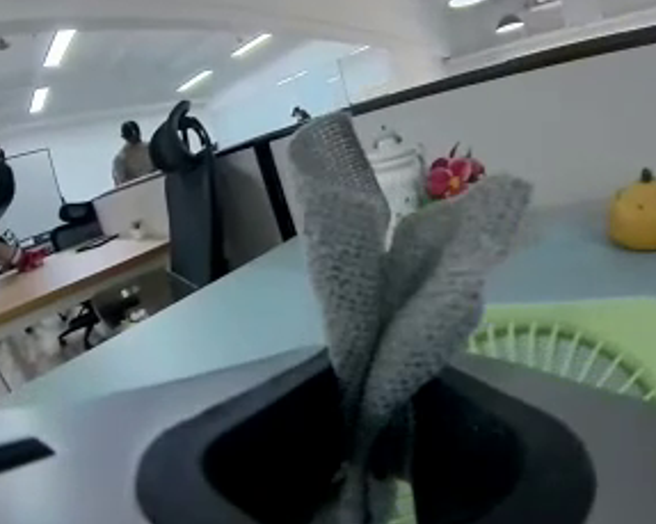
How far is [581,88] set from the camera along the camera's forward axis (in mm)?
368

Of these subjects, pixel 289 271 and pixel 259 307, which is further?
pixel 289 271

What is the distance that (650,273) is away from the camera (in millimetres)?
262

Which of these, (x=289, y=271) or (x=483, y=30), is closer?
(x=289, y=271)

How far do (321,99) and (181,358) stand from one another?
535.9 cm

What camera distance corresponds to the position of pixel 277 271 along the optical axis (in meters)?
0.630

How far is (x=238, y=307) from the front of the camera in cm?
52.7

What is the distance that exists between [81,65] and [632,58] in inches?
221.87

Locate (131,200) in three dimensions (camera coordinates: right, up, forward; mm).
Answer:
(-897, 241, 1471)

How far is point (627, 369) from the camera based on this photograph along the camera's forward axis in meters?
0.102

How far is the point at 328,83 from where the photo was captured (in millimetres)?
4922

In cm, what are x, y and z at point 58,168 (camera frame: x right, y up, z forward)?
(-384.5, 108.6, 418.6)

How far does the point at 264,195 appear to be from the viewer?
0.876 m

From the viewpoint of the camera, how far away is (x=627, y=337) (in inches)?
4.03

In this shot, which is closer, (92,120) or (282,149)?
(282,149)

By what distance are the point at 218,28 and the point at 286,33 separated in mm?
801

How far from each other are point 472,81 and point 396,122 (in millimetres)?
159
